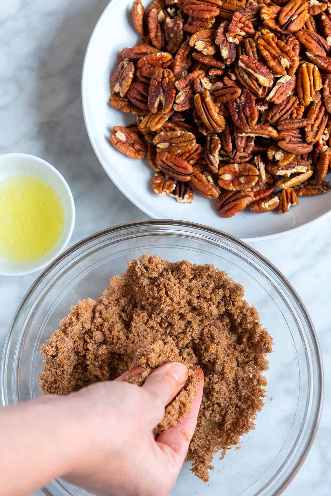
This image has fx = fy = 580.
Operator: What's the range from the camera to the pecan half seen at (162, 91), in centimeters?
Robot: 39.6
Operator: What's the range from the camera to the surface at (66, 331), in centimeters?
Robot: 37.5
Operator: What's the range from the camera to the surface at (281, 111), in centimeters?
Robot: 39.2
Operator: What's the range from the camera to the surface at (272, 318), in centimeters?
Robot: 41.0
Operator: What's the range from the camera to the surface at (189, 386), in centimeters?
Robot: 33.4
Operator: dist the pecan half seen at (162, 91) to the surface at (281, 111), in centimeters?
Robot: 8.2
